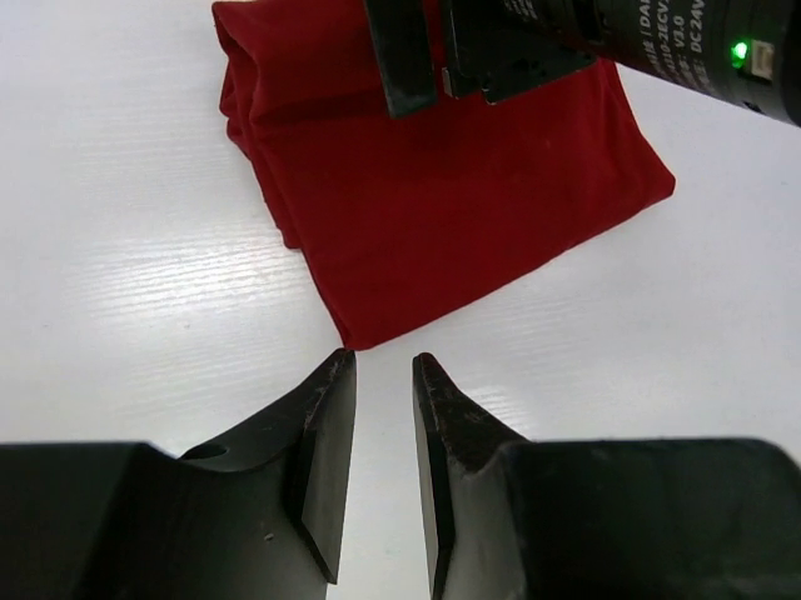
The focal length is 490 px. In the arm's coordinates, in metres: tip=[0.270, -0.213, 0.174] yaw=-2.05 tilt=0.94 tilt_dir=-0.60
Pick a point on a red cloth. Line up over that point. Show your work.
Red cloth: at (418, 213)
Where the gripper would land: (352, 344)
Offset right in the image ≈ 0.039 m
Offset up in the image ≈ 0.080 m
Image right, in the arm's axes = (cos(yaw), sin(yaw)) = (cos(-2.05), sin(-2.05)) = (-0.461, -0.887)
Image up, in the arm's axes = (-sin(yaw), cos(yaw)) = (0.887, -0.461)
Move = offset right × image right + offset up × image up = 0.039 × (-0.461, -0.887) + 0.080 × (0.887, -0.461) = (0.053, -0.071) m
New position = tip + move = (0.270, -0.213) + (0.053, -0.071) = (0.323, -0.284) m
Distance to move = √(0.053² + (-0.071)²) = 0.089 m
Already lined up (within 0.02 m)? 0.089 ≥ 0.02, so no
